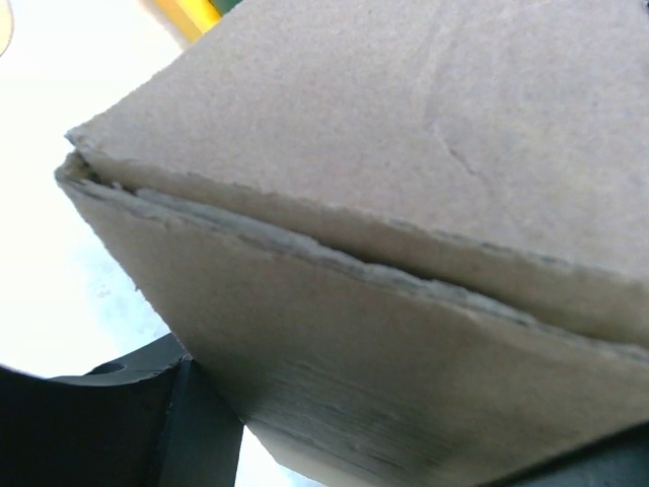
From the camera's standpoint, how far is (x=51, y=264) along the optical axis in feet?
0.745

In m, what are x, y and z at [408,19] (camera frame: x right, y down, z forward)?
(0.012, -0.035, 0.062)

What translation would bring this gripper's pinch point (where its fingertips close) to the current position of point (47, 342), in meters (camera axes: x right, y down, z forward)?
(-0.157, 0.035, 0.068)

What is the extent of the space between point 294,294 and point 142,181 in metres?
0.024

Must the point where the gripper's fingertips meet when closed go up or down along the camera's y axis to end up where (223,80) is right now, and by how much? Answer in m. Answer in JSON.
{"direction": "up", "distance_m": 0.042}

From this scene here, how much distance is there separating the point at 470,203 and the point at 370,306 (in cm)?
1.6

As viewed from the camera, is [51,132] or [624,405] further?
[51,132]

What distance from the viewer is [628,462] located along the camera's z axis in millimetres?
33

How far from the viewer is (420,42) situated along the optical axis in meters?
0.059

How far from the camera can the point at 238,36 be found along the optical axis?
62mm

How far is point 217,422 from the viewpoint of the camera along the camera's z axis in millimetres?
75

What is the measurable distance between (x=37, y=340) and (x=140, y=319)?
0.053m

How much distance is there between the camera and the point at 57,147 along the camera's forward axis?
0.801 ft

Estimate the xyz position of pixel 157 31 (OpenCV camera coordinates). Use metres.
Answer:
(-0.125, -0.154, 0.284)

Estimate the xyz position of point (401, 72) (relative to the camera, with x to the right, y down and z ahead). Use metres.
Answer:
(0.010, -0.024, 0.055)

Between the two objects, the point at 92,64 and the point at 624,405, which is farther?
the point at 92,64

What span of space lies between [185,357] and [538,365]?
2.56 inches

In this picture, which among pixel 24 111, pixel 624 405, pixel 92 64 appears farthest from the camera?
pixel 92 64

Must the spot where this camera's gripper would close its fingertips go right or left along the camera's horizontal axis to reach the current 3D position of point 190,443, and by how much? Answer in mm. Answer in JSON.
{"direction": "left", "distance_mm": 23}

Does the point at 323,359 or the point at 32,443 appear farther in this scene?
the point at 323,359

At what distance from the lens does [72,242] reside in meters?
0.233

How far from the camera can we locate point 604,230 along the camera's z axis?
4.0 cm

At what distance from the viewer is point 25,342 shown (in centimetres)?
21.4

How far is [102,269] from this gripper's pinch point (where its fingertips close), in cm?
16.1

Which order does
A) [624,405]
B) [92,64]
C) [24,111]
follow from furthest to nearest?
[92,64] → [24,111] → [624,405]

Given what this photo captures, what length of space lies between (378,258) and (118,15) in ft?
1.066

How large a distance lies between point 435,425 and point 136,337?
0.215m
